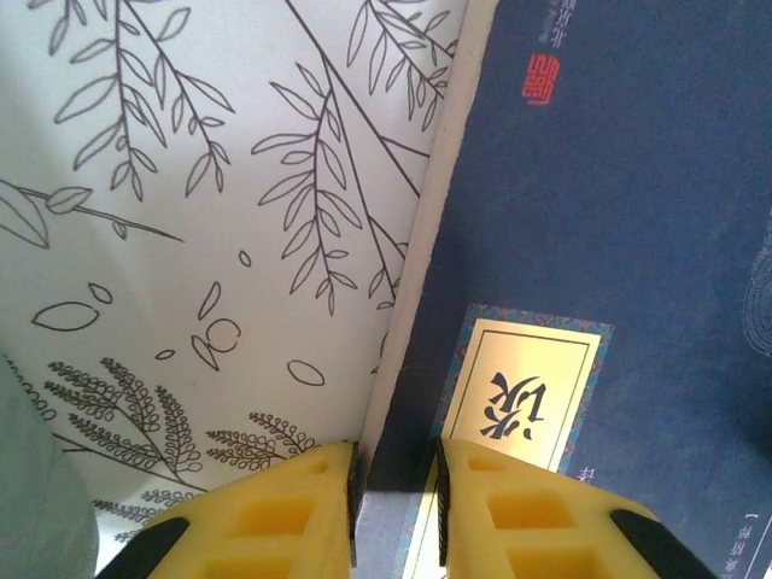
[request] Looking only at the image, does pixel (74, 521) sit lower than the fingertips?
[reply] yes
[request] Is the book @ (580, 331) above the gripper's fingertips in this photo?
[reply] yes
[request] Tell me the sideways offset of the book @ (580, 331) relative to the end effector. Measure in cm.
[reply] right by 3.5
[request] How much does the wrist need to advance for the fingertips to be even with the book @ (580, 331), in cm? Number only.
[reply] 0.9
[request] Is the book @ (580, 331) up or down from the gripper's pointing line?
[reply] up
